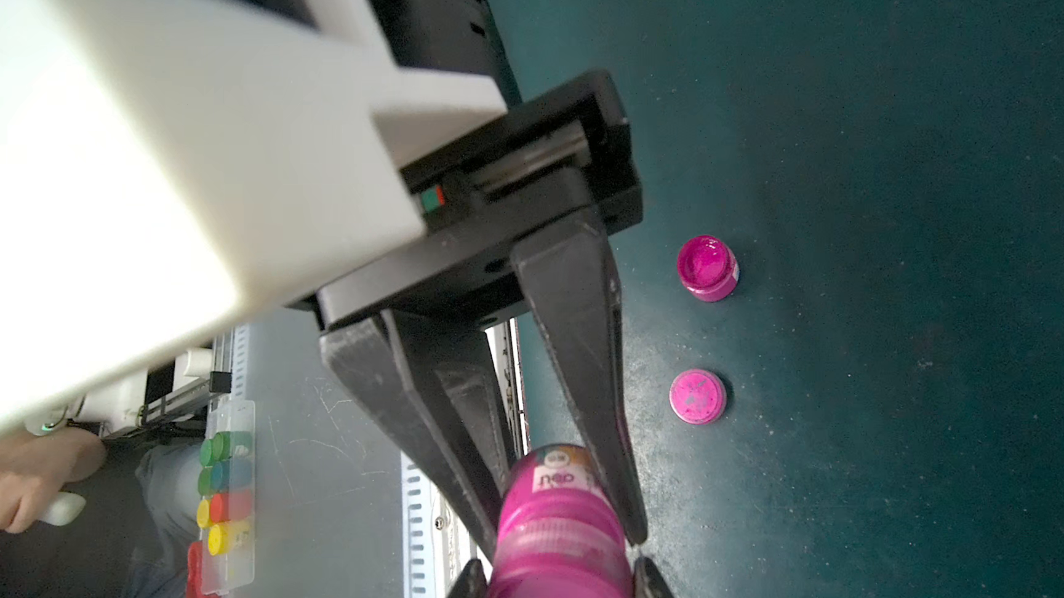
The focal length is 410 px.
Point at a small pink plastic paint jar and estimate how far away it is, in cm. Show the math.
Pixel: (561, 582)
Edges: (495, 557), (625, 557)
Size in the image = 625 − 495 = 130 px
Real size ≈ 2.8 cm
Depth = focal length × real size / size in the image = 410 × 2.8 / 130 = 8.8 cm
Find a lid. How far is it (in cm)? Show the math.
Pixel: (696, 388)
Edges: (669, 396), (725, 396)
Size in the image = 725 − 669 = 56 px
Real size ≈ 3.3 cm
Depth = focal length × real size / size in the image = 410 × 3.3 / 56 = 24.2 cm
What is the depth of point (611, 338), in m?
0.094
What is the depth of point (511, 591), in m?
0.085
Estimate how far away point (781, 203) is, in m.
0.261
